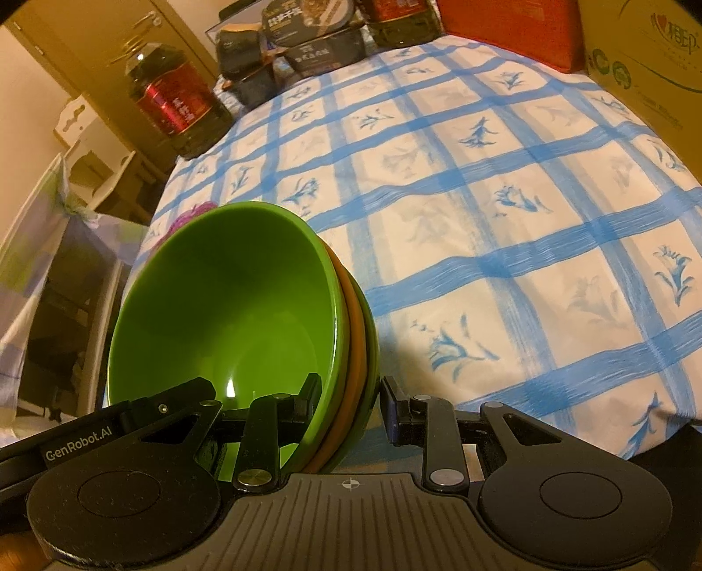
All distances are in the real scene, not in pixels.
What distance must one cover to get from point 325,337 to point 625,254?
25.6 cm

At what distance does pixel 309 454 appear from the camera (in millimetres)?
94

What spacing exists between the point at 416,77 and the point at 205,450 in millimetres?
570

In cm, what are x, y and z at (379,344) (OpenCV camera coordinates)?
(2.5, 3.2, 26.5)

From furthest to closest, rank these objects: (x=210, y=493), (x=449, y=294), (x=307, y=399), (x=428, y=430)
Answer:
(x=449, y=294) > (x=307, y=399) > (x=428, y=430) > (x=210, y=493)

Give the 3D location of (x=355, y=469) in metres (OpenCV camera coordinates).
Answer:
(0.005, 0.124, 0.226)

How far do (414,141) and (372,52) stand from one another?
1.321ft

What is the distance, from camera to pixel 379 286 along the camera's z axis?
0.951 ft

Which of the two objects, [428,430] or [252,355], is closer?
[428,430]

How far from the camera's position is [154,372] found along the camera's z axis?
159 millimetres

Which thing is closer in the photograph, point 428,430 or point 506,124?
point 428,430

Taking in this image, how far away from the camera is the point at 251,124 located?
587 millimetres

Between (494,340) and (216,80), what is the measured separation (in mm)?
2101

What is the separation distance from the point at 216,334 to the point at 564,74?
1.856ft

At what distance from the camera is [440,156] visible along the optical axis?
0.333 m

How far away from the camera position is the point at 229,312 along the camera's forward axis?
0.182m

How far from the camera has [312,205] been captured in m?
0.376

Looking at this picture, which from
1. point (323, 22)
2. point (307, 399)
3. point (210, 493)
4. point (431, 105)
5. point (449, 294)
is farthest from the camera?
point (323, 22)

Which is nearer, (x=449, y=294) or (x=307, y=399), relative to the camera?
(x=307, y=399)

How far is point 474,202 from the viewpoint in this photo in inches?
11.33

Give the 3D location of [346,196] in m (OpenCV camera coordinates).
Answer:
(-0.002, -0.123, 0.360)

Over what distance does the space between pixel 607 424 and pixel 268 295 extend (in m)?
0.234

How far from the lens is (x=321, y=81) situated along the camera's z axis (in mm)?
564
